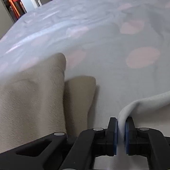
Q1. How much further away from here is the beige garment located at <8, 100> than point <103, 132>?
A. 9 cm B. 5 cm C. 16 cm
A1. C

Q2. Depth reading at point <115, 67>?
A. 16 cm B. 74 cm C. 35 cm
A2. C

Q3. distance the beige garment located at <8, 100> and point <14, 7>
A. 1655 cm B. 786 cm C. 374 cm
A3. C

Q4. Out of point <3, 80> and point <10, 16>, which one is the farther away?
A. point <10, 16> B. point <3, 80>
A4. A

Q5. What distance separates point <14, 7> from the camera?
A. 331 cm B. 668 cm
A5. A

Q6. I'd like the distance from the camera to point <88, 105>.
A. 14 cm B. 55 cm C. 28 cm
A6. C

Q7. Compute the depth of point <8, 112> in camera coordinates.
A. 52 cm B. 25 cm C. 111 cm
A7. B

